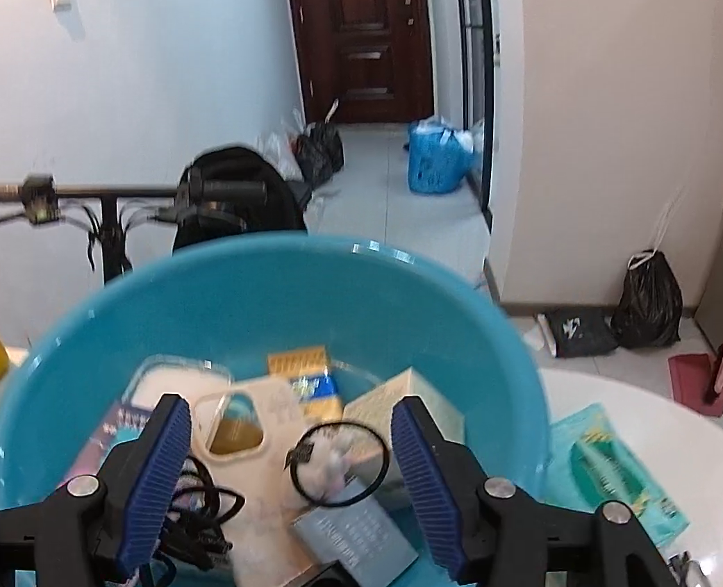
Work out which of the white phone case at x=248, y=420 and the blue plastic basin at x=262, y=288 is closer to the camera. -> white phone case
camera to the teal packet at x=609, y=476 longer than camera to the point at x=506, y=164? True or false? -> false
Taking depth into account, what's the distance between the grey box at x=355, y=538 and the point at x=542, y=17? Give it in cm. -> 129.9
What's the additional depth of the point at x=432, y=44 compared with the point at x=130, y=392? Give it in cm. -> 300.8
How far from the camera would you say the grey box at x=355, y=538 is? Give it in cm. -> 20.3
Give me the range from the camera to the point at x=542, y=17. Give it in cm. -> 95.8
